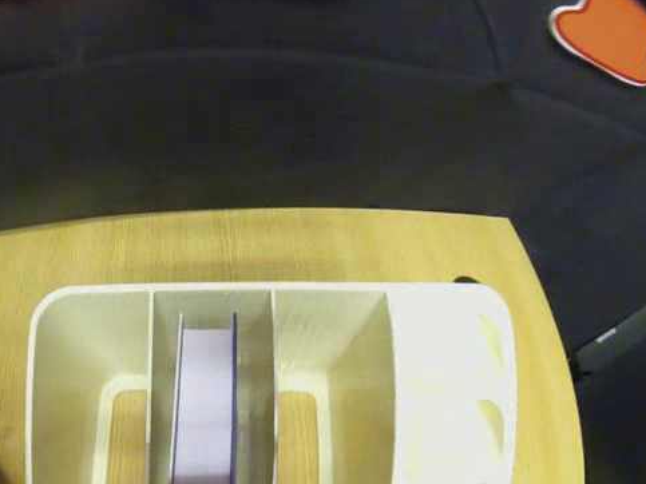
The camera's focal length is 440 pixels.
(1) the camera and the spot at 421,203 less than 270 mm apart?
1: Yes
2: No
Solution: 2
(2) the camera and the bookshelf near 439,405 less than 190 mm apart?
1: Yes
2: No
Solution: 2
(3) the camera and the spot at 464,238 less than 900 mm apart?
1: Yes
2: No
Solution: 1
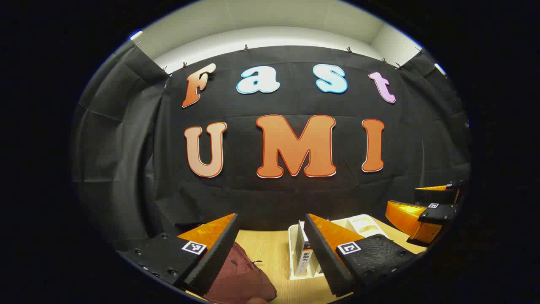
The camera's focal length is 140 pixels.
(4) the camera and the spot at 336,241 less than 200 mm apart?
1: No
2: Yes
Solution: 2
(5) the camera and the spot at 330,230 less than 70 mm apart?
1: Yes
2: No
Solution: 2
(6) the camera and the spot at 212,59 less than 390 mm apart?
1: No
2: Yes
Solution: 1
